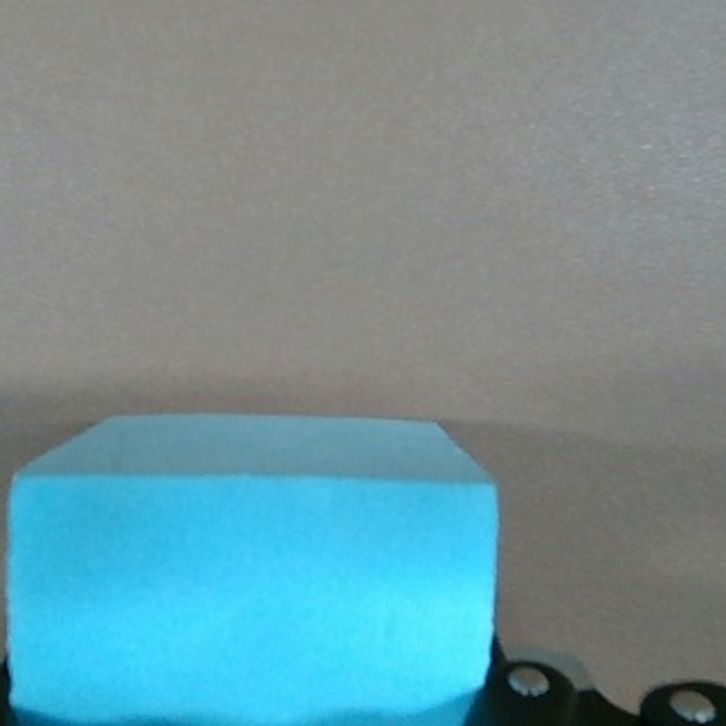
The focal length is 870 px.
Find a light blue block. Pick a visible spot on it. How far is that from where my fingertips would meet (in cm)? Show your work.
Where the fingertips would meet: pixel (269, 594), depth ≈ 16.4 cm
Light blue block: pixel (248, 599), depth ≈ 10.8 cm
Ahead = object depth - fingertip depth = 10.8 - 16.4 = -5.6 cm
Right of the fingertips ≈ 0.1 cm
Down from the fingertips ≈ -2.0 cm
Total distance = √(ahead² + right² + down²) = √((-5.6)² + 0.1² + (-2.0)²) = 5.9 cm
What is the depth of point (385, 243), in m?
0.186
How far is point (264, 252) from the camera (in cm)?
18.8
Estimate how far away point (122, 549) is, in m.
0.107
